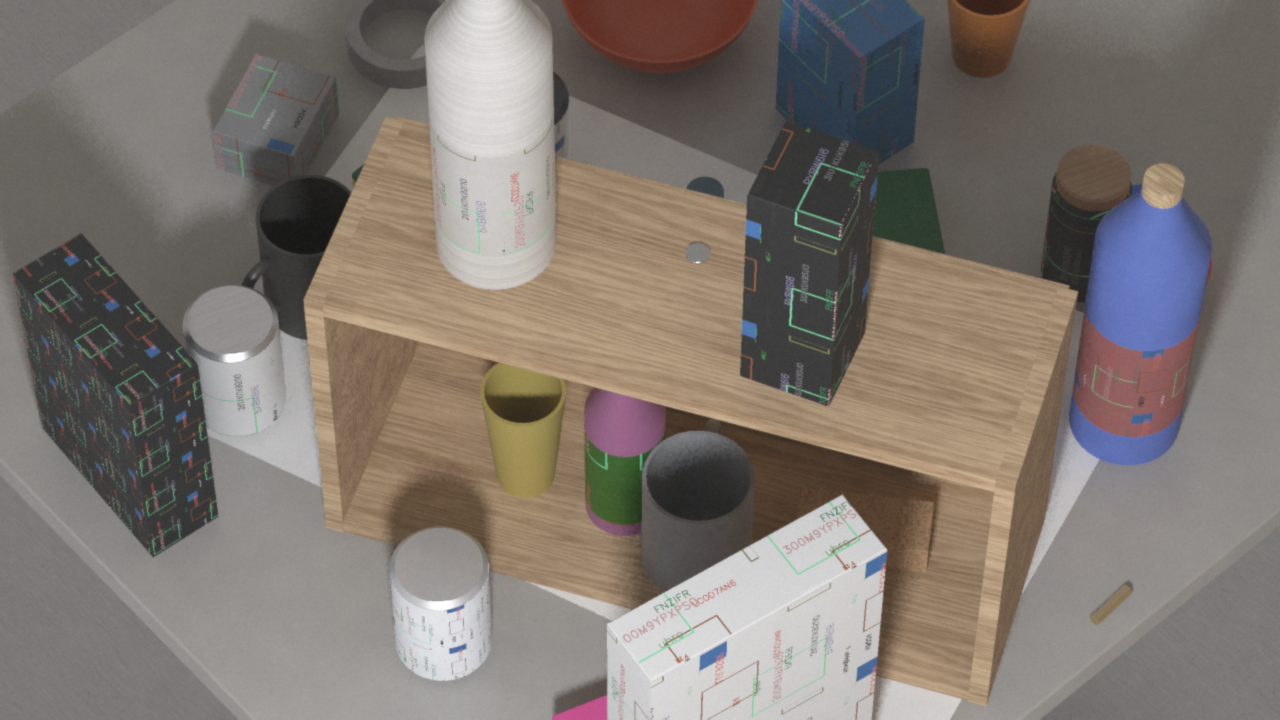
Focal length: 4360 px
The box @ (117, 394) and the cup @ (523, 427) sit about 0.31m from each other.
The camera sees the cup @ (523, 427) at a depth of 3.30m.
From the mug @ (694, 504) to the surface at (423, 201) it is 0.35m.
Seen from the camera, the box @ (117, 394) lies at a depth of 3.22m.
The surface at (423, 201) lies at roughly 3.21m from the camera.
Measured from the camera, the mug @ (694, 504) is 3.38m away.
